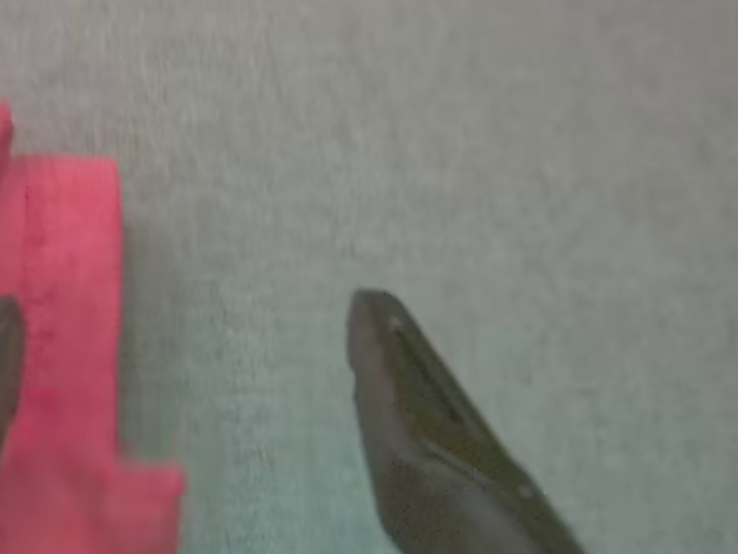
| farther of the spot at pixel 479,243 and the spot at pixel 487,506 | The spot at pixel 479,243 |
| camera-to-spot at pixel 266,233 distance | 16.9 cm |
| true distance the spot at pixel 452,140 to the spot at pixel 266,233 | 5.2 cm |
| camera range to the spot at pixel 542,325 | 18.1 cm |
| closest to lens, the spot at pixel 452,140 or the spot at pixel 444,491 | The spot at pixel 444,491 |
| camera depth of the spot at pixel 554,69 | 21.6 cm |
